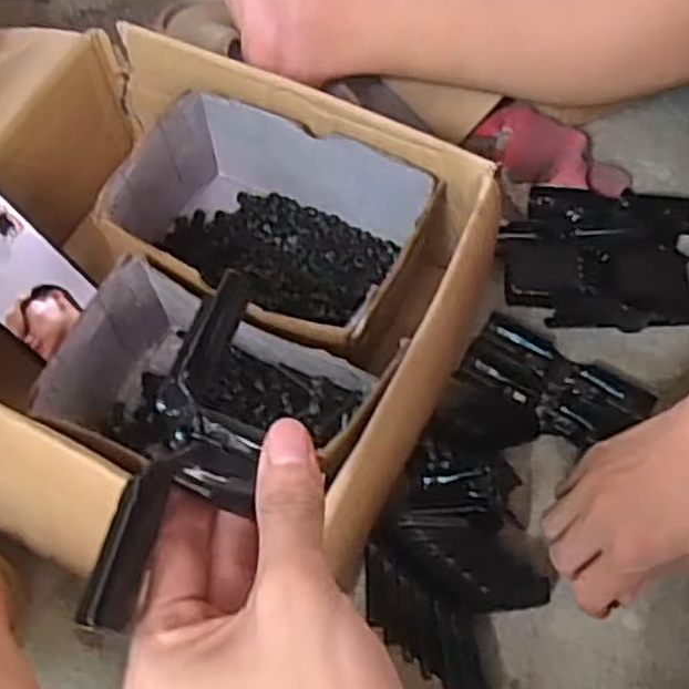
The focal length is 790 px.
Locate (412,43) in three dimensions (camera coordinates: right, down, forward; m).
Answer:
(0.053, -0.233, 0.594)

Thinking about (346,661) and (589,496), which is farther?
(589,496)

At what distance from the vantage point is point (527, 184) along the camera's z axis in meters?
0.66

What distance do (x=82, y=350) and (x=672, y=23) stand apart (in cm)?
43.3

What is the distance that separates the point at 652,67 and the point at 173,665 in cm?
47.8

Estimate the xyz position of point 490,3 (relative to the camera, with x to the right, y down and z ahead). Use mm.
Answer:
(105, -244, 551)

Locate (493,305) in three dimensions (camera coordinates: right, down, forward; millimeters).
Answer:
(115, -32, 620)

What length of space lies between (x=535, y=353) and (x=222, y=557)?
0.38 metres

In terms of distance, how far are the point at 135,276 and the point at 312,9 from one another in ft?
0.90

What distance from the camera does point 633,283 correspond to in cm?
61.2

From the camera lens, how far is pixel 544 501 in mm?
566

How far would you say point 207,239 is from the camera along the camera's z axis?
2.065ft

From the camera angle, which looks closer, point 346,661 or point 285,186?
point 346,661

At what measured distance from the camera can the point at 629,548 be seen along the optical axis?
0.46 metres

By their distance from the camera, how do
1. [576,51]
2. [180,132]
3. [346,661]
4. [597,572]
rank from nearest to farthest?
[346,661] < [597,572] < [576,51] < [180,132]

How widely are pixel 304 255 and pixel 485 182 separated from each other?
0.17 m

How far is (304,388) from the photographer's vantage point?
1.809 ft

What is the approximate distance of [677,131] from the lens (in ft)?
2.33

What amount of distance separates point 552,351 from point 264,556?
0.40m

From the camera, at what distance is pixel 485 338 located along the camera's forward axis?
0.60 m

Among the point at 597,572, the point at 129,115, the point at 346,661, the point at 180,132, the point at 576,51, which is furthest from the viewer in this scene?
the point at 129,115

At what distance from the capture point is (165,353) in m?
0.60

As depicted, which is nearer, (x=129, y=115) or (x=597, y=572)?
(x=597, y=572)
